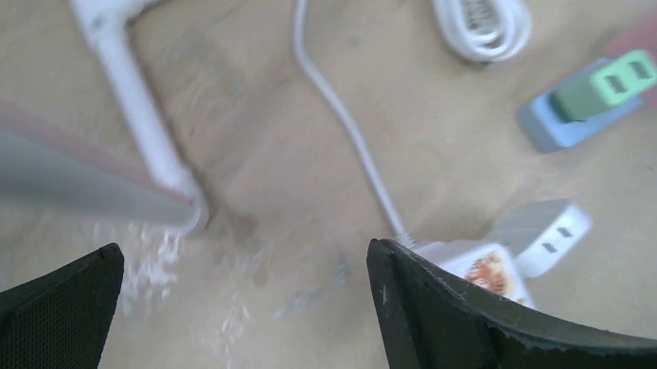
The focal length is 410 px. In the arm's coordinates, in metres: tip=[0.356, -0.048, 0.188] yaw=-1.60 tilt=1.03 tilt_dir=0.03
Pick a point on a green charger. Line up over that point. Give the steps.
Green charger: at (613, 83)
Going straight down, the gripper lands at: (280, 250)
Error right in the picture ≈ 0.213 m
Error up in the picture ≈ 0.103 m
Picture right, in the arm's axes = (cos(yaw), sin(yaw)) = (cos(-1.60), sin(-1.60)) = (-0.029, -1.000)
Picture up, in the arm's axes = (-sin(yaw), cos(yaw)) = (1.000, -0.029)
Move = error right · picture right + error up · picture up = 0.213 · (-0.029, -1.000) + 0.103 · (1.000, -0.029) = (0.097, -0.216) m
Target = tip + move = (0.356, -0.048) + (0.097, -0.216) = (0.453, -0.264) m
Distance to move = √(0.097² + (-0.216)²) = 0.237 m
Already lined up (within 0.02 m)? 0.237 ≥ 0.02, so no
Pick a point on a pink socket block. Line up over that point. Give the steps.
Pink socket block: at (644, 36)
Going straight down, the gripper lands at: (280, 250)
Error right in the picture ≈ 0.297 m
Error up in the picture ≈ 0.174 m
Picture right, in the arm's axes = (cos(yaw), sin(yaw)) = (cos(-1.60), sin(-1.60)) = (-0.029, -1.000)
Picture up, in the arm's axes = (-sin(yaw), cos(yaw)) = (1.000, -0.029)
Move = error right · picture right + error up · picture up = 0.297 · (-0.029, -1.000) + 0.174 · (1.000, -0.029) = (0.165, -0.302) m
Target = tip + move = (0.356, -0.048) + (0.165, -0.302) = (0.521, -0.350) m
Distance to move = √(0.165² + (-0.302)²) = 0.344 m
Already lined up (within 0.02 m)? 0.344 ≥ 0.02, so no
